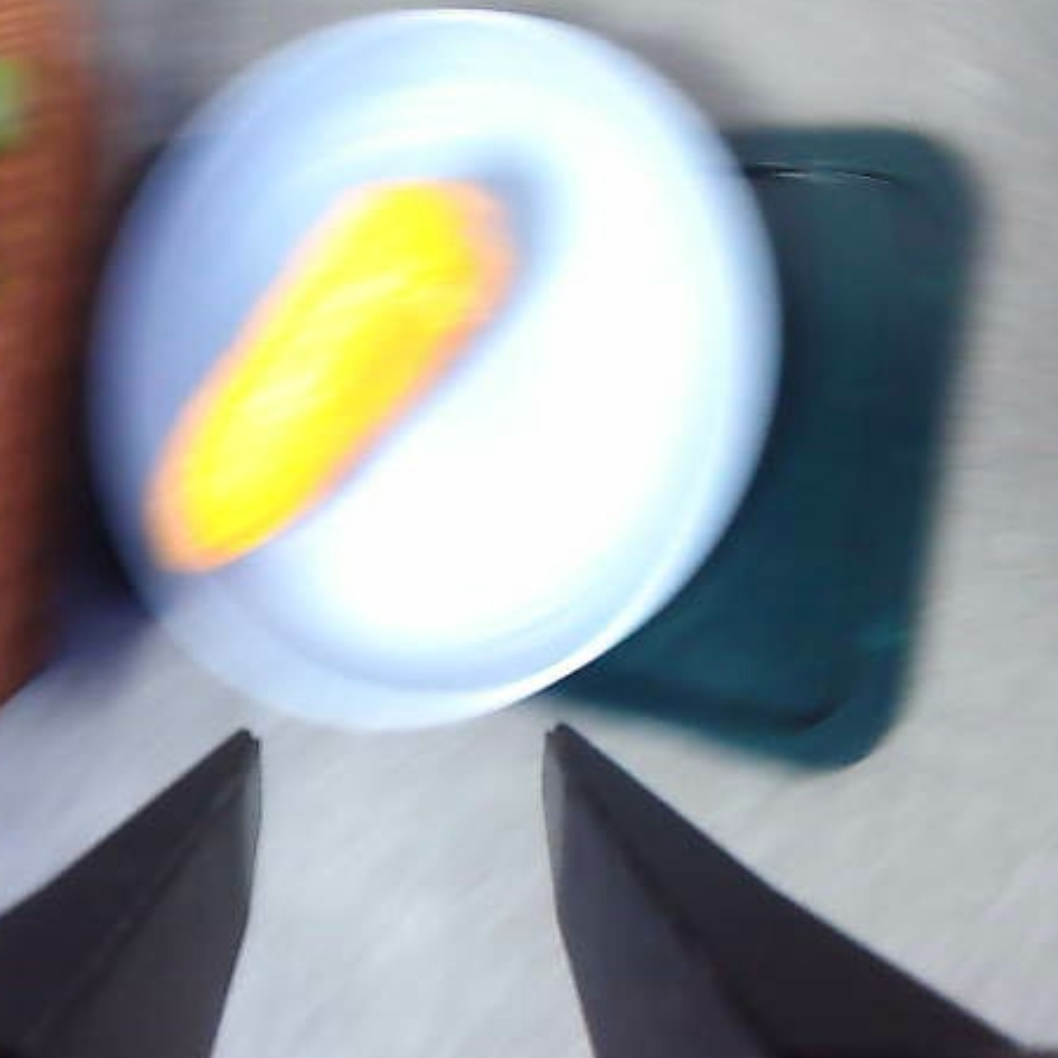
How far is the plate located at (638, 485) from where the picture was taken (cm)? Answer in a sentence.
The distance from the camera to the plate located at (638, 485) is 28.0 cm.
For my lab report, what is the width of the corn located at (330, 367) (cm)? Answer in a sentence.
The span of the corn located at (330, 367) from edge to edge is 4.7 cm.
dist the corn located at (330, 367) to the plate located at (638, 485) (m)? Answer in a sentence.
The plate located at (638, 485) lies at a distance from the corn located at (330, 367) of about 0.087 m.
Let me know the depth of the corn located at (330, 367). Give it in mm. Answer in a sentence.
The distance between the lens and the corn located at (330, 367) is 281 mm.
